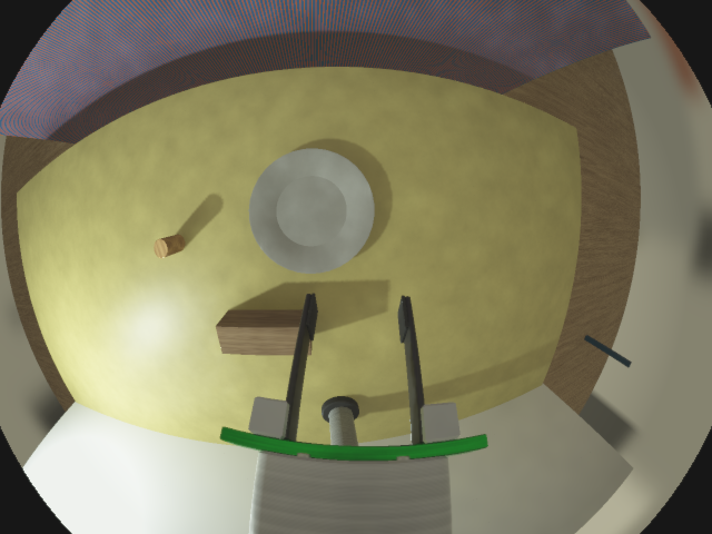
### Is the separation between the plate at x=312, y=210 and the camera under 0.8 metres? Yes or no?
yes

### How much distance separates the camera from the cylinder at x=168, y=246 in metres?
0.321

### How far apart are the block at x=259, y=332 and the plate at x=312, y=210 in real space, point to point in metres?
0.220

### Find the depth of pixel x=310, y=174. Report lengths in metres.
0.381

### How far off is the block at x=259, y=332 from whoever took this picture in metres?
0.366

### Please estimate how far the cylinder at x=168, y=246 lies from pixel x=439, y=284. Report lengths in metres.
0.511

